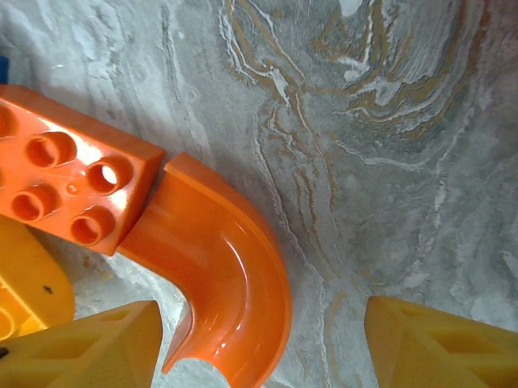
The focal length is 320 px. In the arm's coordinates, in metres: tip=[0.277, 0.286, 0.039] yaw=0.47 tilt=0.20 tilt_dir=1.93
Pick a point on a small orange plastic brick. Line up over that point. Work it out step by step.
Small orange plastic brick: at (78, 175)
Where the gripper would land: (262, 299)
Offset right in the picture ≈ -0.049 m
Offset up in the picture ≈ 0.043 m
Picture right, in the arm's axes = (cos(yaw), sin(yaw)) = (cos(0.47), sin(0.47)) = (0.892, 0.453)
Picture up, in the arm's axes = (-sin(yaw), cos(yaw)) = (-0.453, 0.892)
Move = offset right × picture right + offset up × picture up = -0.049 × (0.892, 0.453) + 0.043 × (-0.453, 0.892) = (-0.063, 0.016) m
Target = tip + move = (0.277, 0.286) + (-0.063, 0.016) = (0.214, 0.302) m
Distance to move = √((-0.063)² + 0.016²) = 0.065 m
Lined up already (within 0.02 m)? 0.065 ≥ 0.02, so no
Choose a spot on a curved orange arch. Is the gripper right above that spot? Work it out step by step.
Curved orange arch: at (200, 236)
Where the gripper would land: (262, 299)
Offset right in the picture ≈ -0.019 m
Offset up in the picture ≈ 0.021 m
Picture right, in the arm's axes = (cos(yaw), sin(yaw)) = (cos(0.47), sin(0.47)) = (0.892, 0.453)
Picture up, in the arm's axes = (-sin(yaw), cos(yaw)) = (-0.453, 0.892)
Move = offset right × picture right + offset up × picture up = -0.019 × (0.892, 0.453) + 0.021 × (-0.453, 0.892) = (-0.026, 0.010) m
Target = tip + move = (0.277, 0.286) + (-0.026, 0.010) = (0.251, 0.296) m
Distance to move = √((-0.026)² + 0.010²) = 0.028 m
Lined up (within 0.02 m)? 0.028 ≥ 0.02, so no
